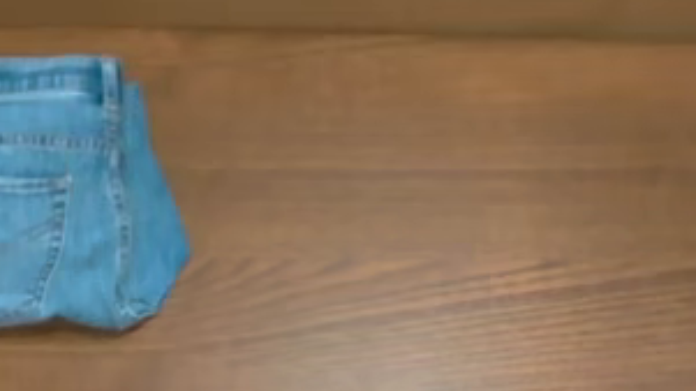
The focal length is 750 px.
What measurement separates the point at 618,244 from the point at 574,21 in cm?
24.9

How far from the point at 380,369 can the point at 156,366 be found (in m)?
0.178

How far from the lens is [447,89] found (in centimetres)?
75.4

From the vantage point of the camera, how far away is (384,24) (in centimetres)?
77.8

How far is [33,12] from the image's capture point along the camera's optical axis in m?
0.718

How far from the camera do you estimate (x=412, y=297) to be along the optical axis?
634 millimetres

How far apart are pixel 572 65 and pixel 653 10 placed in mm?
98

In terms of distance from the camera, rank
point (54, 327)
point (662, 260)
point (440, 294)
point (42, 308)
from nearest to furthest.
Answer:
1. point (42, 308)
2. point (54, 327)
3. point (440, 294)
4. point (662, 260)

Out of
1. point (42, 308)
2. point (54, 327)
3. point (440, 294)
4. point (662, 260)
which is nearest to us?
point (42, 308)

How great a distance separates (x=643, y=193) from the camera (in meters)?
0.718

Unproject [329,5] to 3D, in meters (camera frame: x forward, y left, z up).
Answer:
(0.747, 0.020, 0.183)

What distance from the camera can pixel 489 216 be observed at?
68.5 centimetres

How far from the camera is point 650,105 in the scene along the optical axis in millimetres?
775

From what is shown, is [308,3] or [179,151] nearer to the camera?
[179,151]

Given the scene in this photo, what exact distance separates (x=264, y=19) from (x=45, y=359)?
38.8 centimetres

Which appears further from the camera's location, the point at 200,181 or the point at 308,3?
the point at 308,3

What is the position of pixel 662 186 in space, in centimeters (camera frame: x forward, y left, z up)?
(72.5, -29.1, 0.7)

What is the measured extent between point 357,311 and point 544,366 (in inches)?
6.24

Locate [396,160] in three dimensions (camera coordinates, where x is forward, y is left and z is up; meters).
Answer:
(0.703, -0.043, 0.031)

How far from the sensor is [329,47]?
765 mm

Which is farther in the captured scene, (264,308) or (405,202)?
(405,202)

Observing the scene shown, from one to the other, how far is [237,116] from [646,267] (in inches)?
15.42

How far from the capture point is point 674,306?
0.661 metres
